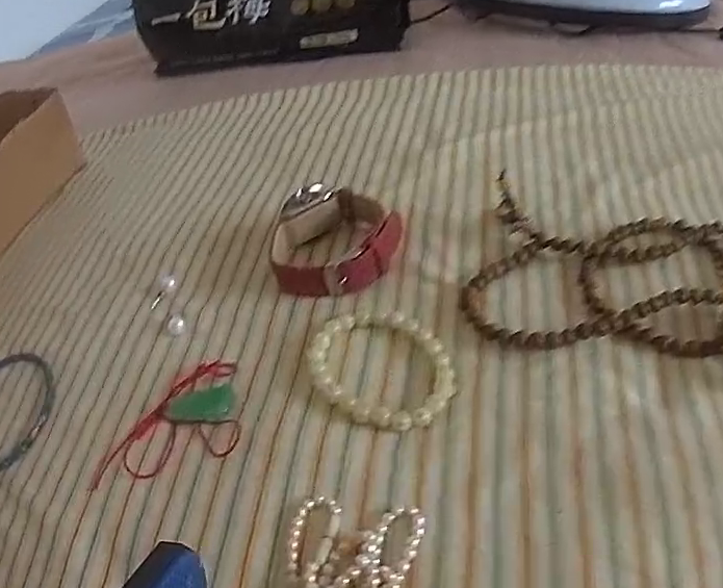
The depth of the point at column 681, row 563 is 0.170m.
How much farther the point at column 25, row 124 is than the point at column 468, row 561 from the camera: 0.188m.
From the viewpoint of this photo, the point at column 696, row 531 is 0.177m away.
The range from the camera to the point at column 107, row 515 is 0.226m.
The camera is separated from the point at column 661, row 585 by 0.167m.
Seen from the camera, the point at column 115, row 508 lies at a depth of 0.227m.
